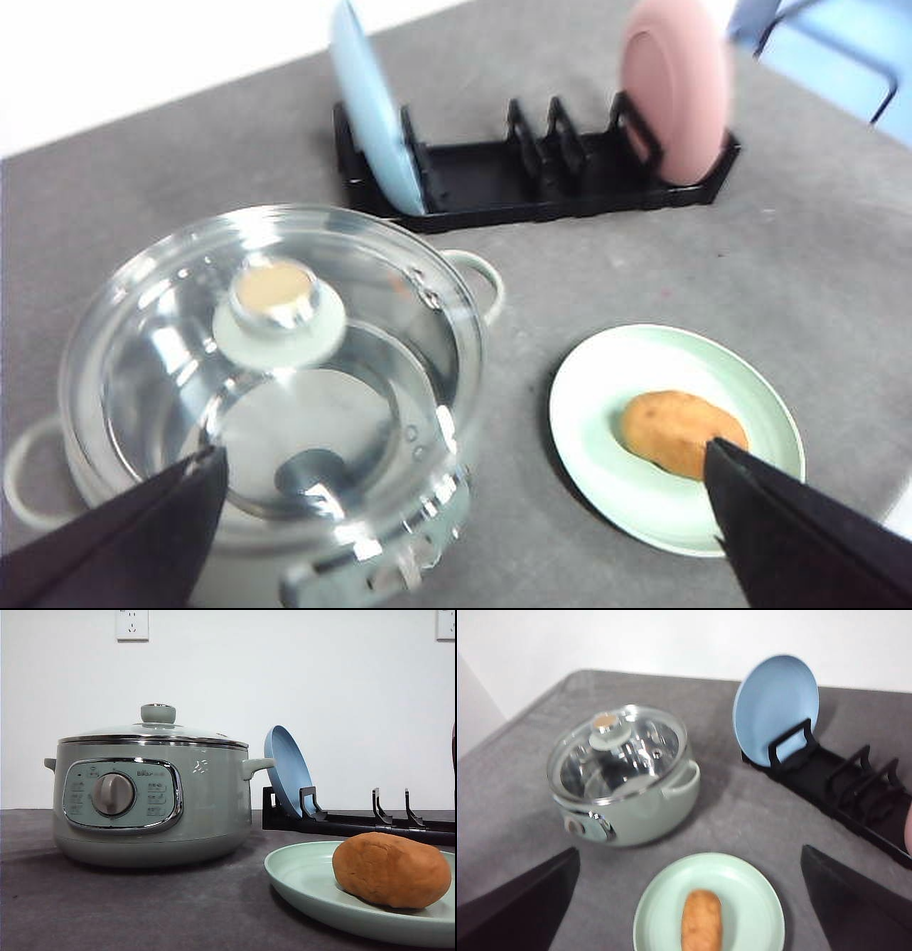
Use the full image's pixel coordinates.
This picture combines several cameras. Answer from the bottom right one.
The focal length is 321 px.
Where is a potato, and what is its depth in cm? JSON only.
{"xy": [702, 919], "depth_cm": 40.1}
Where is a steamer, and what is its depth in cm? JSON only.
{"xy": [628, 777], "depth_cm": 64.1}
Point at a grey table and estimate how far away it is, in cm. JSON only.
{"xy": [741, 816], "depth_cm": 56.4}
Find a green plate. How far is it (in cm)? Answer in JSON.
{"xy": [755, 901], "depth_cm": 45.1}
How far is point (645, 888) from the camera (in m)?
0.502
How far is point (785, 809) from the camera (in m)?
0.558
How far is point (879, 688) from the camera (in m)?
0.740
